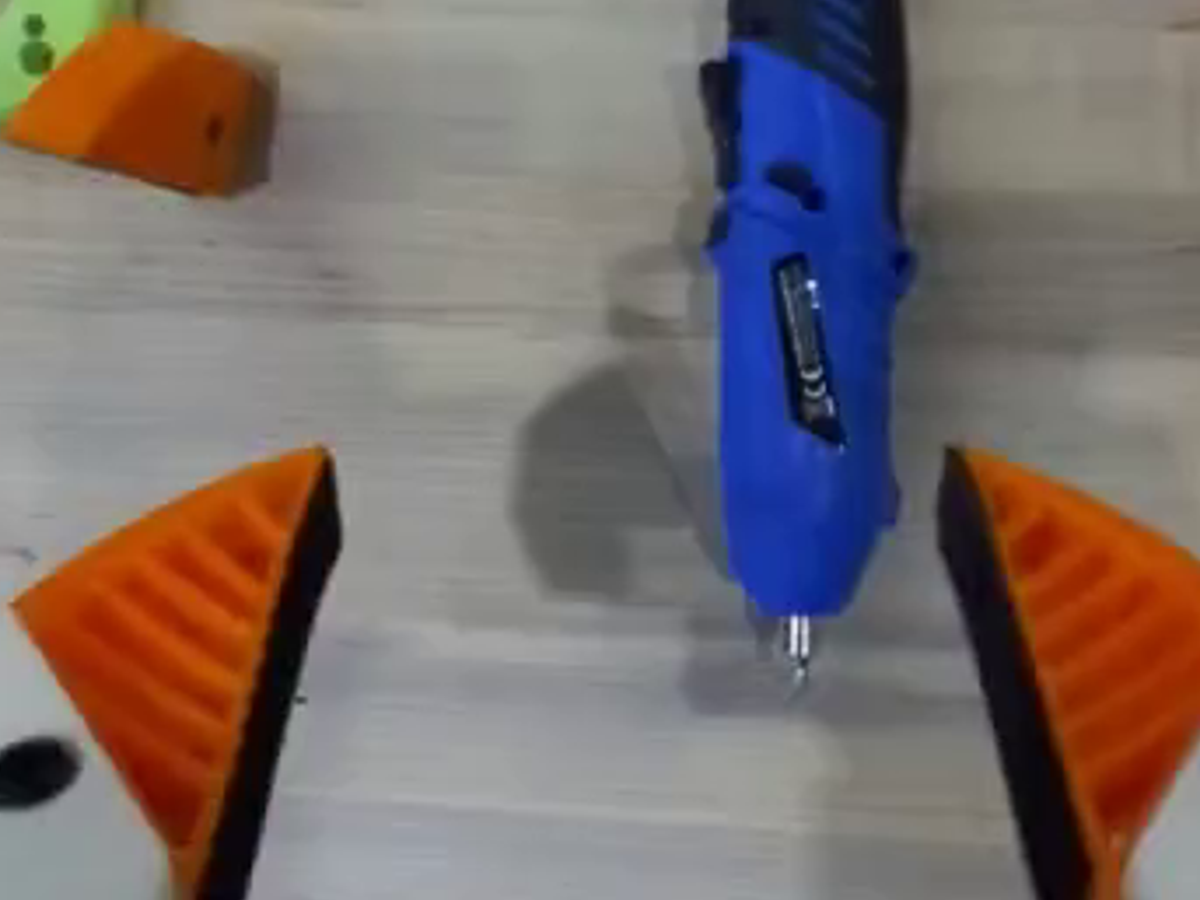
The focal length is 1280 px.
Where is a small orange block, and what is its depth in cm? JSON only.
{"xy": [145, 110], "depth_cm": 31.3}
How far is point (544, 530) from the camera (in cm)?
38.2
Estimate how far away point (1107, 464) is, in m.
0.369
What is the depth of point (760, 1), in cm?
33.2
